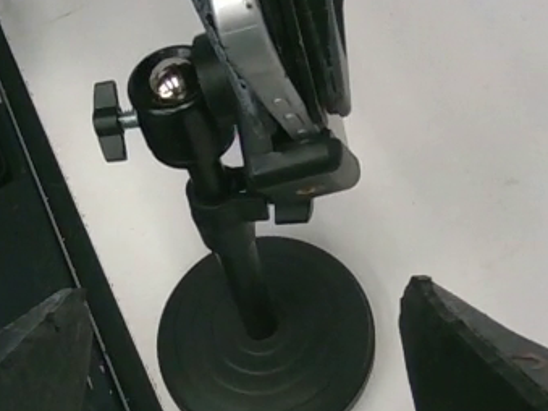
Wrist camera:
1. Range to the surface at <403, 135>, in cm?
42.2 centimeters
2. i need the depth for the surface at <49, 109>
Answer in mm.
460 millimeters
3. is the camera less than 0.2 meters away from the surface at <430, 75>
no
